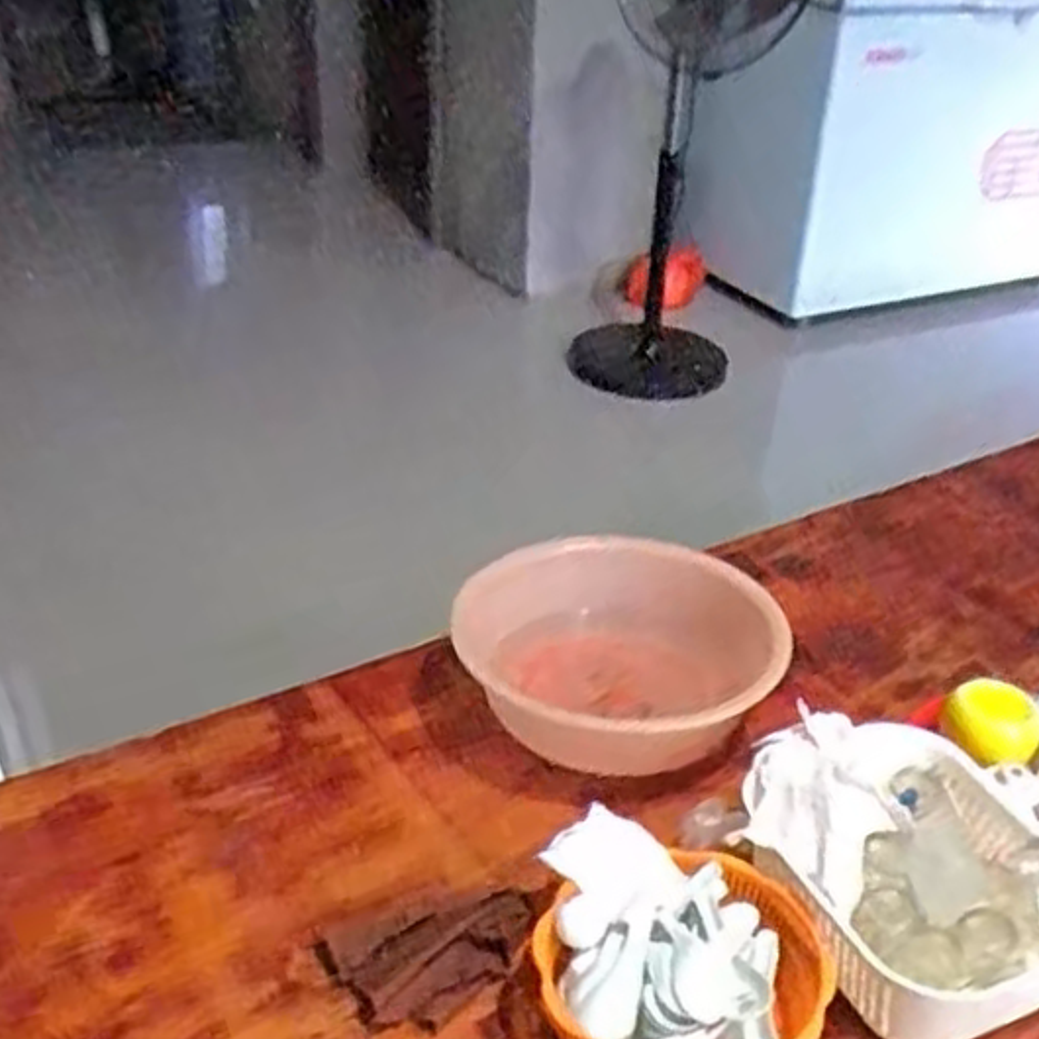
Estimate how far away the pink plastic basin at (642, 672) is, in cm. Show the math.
Endpoints: (452, 648), (794, 648)
Actual size ≈ 35.1 cm
Size in pixels = 794 - 452 = 342 px
Focal length ≈ 1250 px
Depth = focal length · actual size / size in pixels = 1250 · 35.1 / 342 = 128.3 cm
